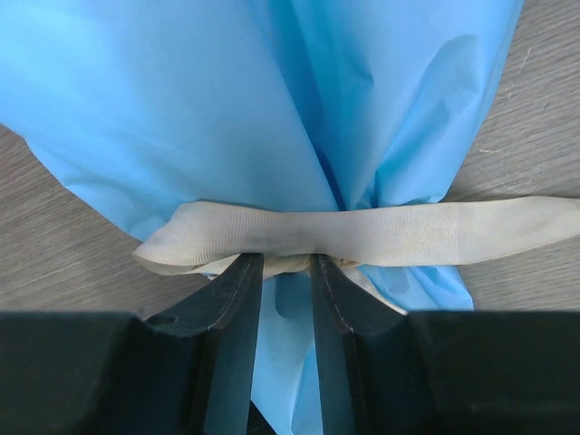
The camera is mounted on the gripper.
<question>Which side of the image has the blue paper at pixel (159, 104) in it, right or left?</question>
<answer>left</answer>
<question>Looking at this photo's reflection in a mirror, which side of the picture is the blue paper at pixel (159, 104) on, left or right?</question>
<answer>right</answer>
